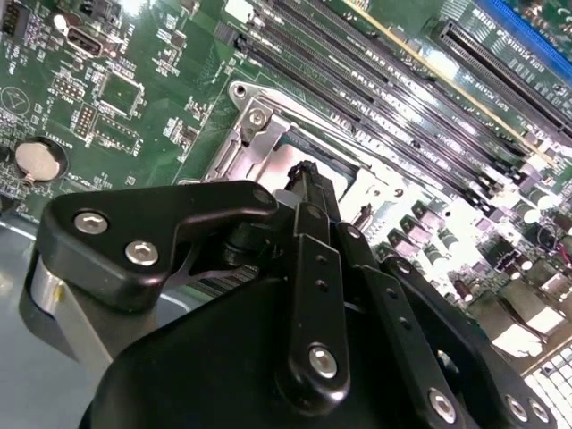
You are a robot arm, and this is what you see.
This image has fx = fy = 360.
Along the viewing direction, how far away is pixel (534, 393) in inches? A rough figure will do. Just the number.
Answer: 4
What distance separates pixel (384, 302) from the camera in inches? A rough figure will do. Just the number.
Answer: 4
Between pixel (464, 242) and pixel (267, 77), which is further from where the shot was taken?
Answer: pixel (464, 242)
Tell me the distance between the camera and pixel (484, 312). Measure in inches. A rough figure will do. Just the number.
Answer: 8
